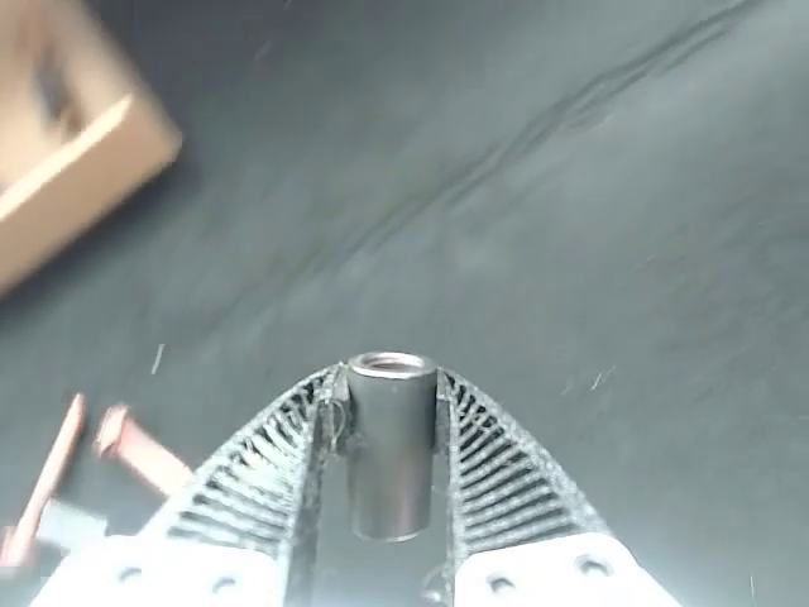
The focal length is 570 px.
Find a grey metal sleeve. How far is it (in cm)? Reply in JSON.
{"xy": [391, 457], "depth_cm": 12.2}
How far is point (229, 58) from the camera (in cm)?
32.9
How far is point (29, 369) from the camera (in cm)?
30.1
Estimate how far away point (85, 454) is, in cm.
28.0
